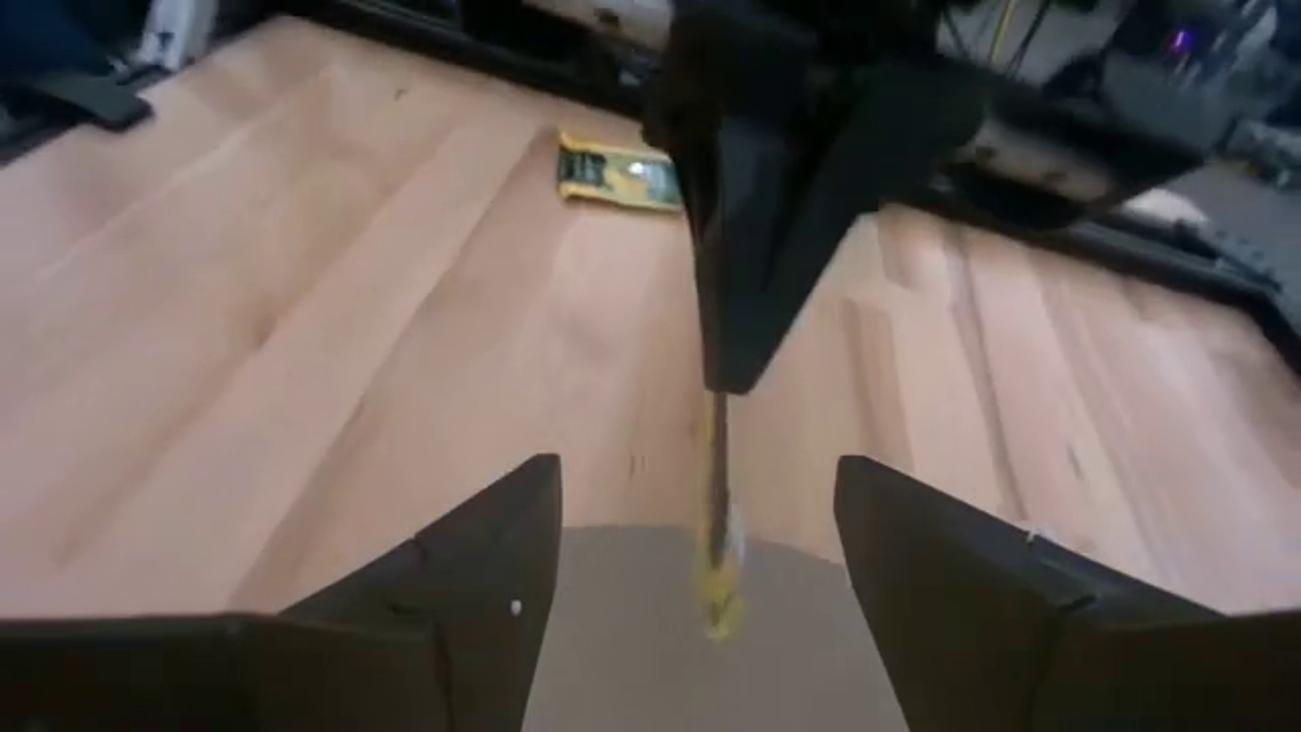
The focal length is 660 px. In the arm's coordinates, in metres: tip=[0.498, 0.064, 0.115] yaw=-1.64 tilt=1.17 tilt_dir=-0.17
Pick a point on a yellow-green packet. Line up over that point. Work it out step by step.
Yellow-green packet: at (612, 173)
Going straight down, the gripper lands at: (585, 727)
Offset right in the image ~ -0.005 m (measured parallel to the ground, though from here the point appears right of the landing spot)
Offset up in the image ~ 0.305 m
Image right, in the arm's axes = (cos(yaw), sin(yaw)) = (cos(-1.64), sin(-1.64)) = (-0.069, -0.998)
Image up, in the arm's axes = (-sin(yaw), cos(yaw)) = (0.998, -0.069)
Move = offset right * image right + offset up * image up = -0.005 * (-0.069, -0.998) + 0.305 * (0.998, -0.069) = (0.305, -0.016) m
Target = tip + move = (0.498, 0.064) + (0.305, -0.016) = (0.803, 0.048) m
Distance to move = sqrt(0.305**2 + (-0.016)**2) = 0.305 m
Lined up to begin with (within 0.02 m)? 0.305 >= 0.02, so no
